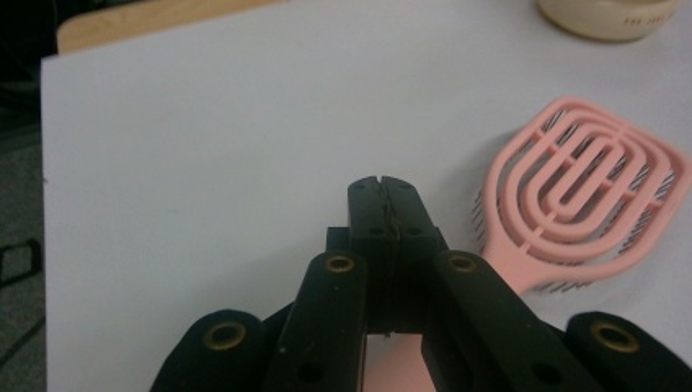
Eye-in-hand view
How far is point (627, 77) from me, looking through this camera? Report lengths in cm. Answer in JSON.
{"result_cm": 25.5}
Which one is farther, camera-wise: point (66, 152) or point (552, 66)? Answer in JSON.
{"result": "point (552, 66)"}
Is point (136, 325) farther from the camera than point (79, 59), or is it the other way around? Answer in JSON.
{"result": "point (79, 59)"}
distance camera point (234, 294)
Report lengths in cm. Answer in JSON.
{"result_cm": 16.8}
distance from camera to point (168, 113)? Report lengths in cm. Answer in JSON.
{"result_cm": 23.5}
